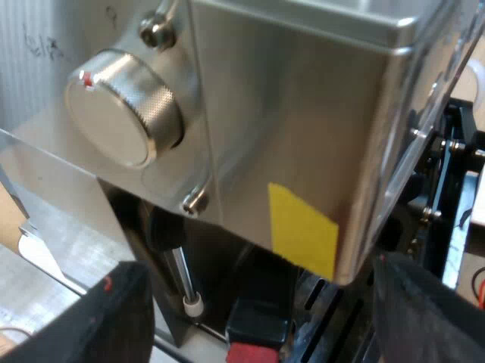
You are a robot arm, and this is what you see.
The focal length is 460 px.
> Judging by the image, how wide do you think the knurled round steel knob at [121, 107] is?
4 centimetres
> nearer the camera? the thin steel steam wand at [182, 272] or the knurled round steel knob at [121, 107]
The knurled round steel knob
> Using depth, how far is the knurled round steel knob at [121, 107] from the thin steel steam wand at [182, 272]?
15 centimetres
